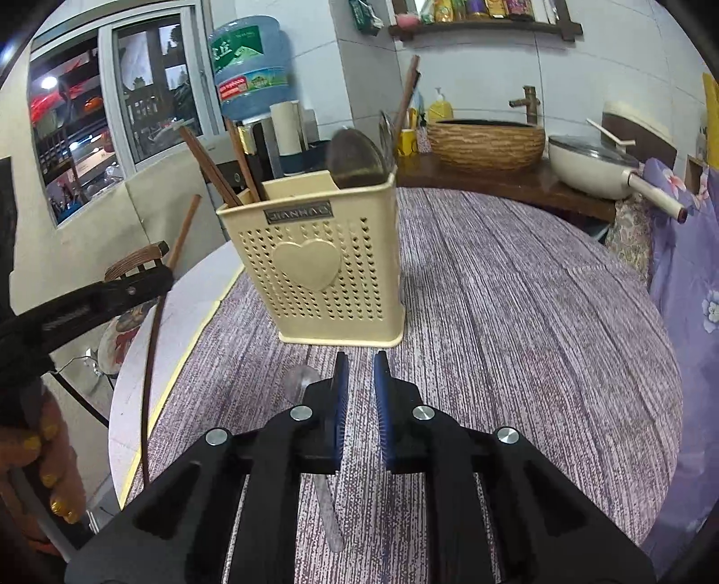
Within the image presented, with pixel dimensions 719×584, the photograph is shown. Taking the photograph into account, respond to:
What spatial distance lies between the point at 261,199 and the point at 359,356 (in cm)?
17.9

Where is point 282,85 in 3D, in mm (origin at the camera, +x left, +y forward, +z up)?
(263, 719, 692)

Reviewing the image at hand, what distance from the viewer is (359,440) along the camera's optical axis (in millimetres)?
190

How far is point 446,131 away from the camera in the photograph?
63.7 cm

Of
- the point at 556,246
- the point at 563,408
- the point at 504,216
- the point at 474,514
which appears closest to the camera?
the point at 474,514

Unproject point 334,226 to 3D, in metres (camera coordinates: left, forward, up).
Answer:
(0.018, 0.189, 0.045)

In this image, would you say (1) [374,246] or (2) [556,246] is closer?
(1) [374,246]

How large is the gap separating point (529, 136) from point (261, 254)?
0.731 meters

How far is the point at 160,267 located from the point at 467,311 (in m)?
0.282

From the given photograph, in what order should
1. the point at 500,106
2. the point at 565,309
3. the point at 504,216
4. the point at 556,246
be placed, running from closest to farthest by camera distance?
1. the point at 565,309
2. the point at 556,246
3. the point at 504,216
4. the point at 500,106

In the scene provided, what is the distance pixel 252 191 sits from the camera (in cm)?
24.0

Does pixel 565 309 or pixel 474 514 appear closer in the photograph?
pixel 474 514

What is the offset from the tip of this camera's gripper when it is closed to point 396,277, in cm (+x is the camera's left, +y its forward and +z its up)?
(-2.8, 9.3, 4.6)

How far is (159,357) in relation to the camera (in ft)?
0.959

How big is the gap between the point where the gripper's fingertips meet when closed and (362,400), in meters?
0.107

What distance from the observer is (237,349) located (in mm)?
290

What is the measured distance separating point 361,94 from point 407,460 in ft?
3.328

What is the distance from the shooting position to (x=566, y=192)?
52.1 centimetres

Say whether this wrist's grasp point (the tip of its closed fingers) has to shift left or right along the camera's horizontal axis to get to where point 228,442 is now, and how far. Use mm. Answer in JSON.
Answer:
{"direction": "left", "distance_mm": 37}

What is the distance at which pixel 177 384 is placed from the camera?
0.254 meters

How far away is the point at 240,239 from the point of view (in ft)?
0.694

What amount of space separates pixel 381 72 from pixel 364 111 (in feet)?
0.744

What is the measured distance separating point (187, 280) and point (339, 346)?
359 mm

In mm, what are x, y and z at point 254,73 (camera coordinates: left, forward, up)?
(334, 623, 682)

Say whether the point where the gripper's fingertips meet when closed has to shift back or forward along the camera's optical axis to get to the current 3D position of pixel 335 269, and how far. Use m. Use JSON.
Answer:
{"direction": "forward", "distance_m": 0.085}

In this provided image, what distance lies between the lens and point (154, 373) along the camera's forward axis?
271 millimetres

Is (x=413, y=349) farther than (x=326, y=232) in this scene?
Yes
